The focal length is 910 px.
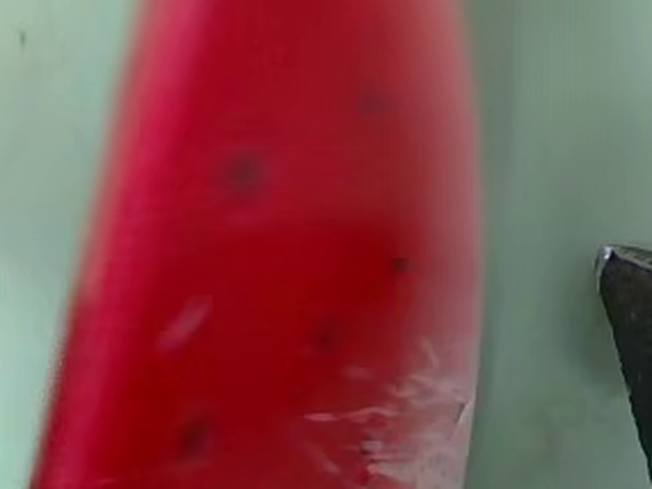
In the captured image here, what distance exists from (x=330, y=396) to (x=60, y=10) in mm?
65

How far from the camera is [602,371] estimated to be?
10.5 centimetres

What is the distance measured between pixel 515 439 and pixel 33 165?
0.068 meters

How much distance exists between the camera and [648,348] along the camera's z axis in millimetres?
96

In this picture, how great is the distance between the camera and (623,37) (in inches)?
4.22

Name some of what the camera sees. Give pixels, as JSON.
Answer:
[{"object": "watermelon wedge", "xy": [271, 337]}]

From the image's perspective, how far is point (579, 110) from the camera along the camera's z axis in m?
0.107

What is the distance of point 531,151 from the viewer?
0.353 feet

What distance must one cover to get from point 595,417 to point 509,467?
11mm

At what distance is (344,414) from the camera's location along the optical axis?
8.4 centimetres

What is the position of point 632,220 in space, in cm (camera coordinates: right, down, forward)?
(3.4, -0.3, 10.7)

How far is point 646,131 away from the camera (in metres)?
0.107

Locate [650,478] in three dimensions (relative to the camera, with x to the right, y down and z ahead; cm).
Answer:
(3.2, 2.3, 9.5)

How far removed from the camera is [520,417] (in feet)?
0.344
